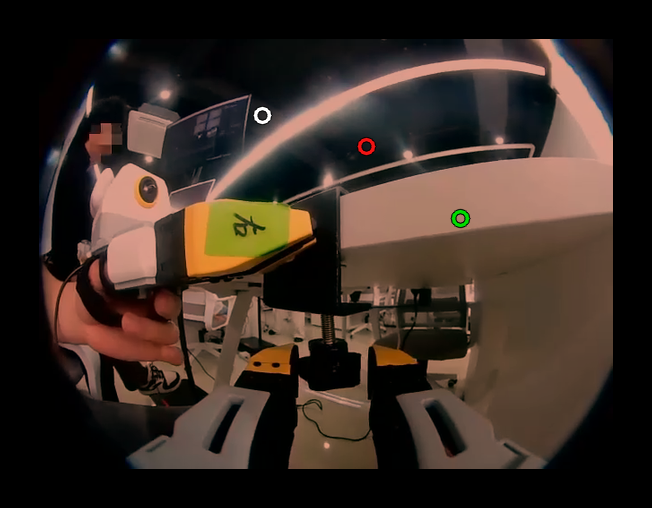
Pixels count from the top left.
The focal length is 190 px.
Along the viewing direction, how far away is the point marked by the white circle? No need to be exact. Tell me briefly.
Close to 7 feet.
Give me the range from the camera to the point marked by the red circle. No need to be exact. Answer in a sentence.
The camera is 9 feet from the point marked by the red circle.
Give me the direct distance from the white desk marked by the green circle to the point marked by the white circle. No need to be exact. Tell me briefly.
Close to 10 feet.
